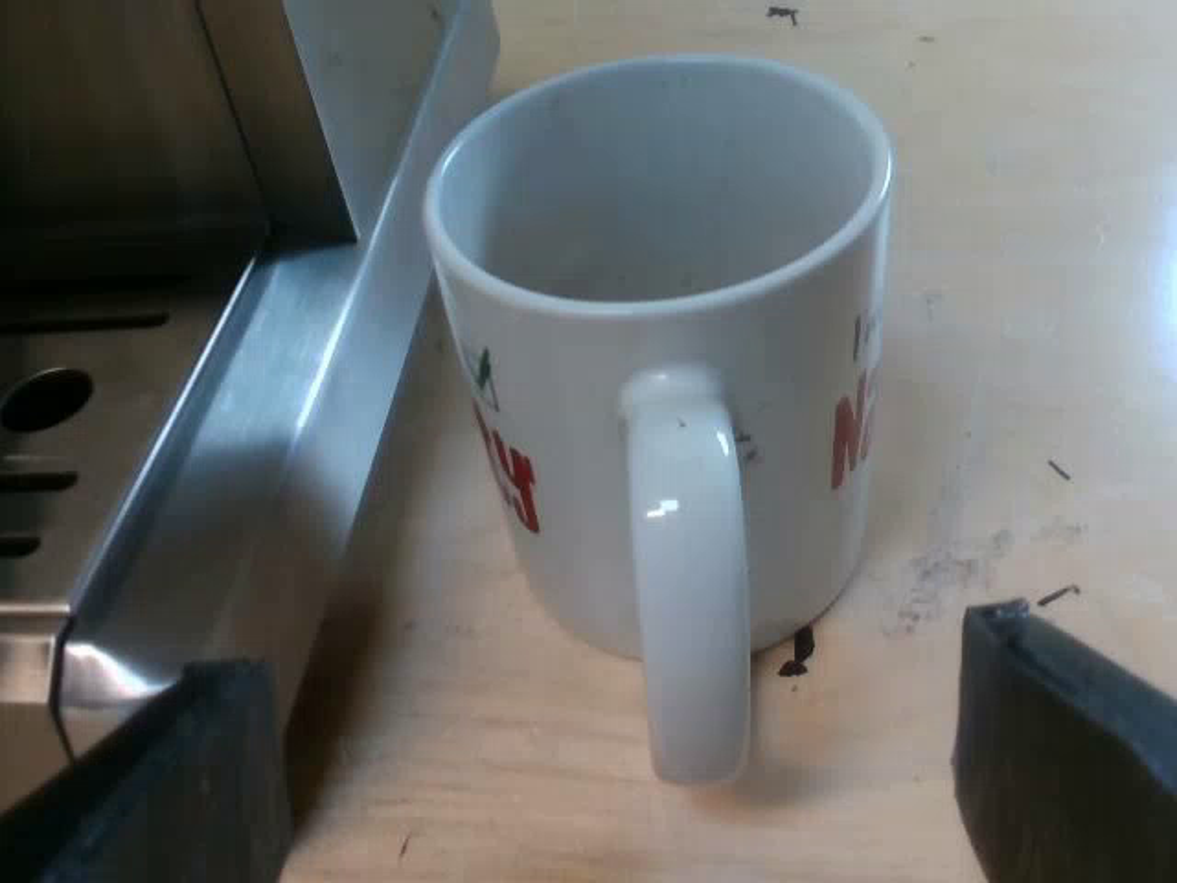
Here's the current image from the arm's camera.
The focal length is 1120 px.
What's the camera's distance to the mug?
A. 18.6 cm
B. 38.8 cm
A
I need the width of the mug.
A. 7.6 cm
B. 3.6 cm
A
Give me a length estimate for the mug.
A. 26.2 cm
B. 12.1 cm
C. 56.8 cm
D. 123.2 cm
B
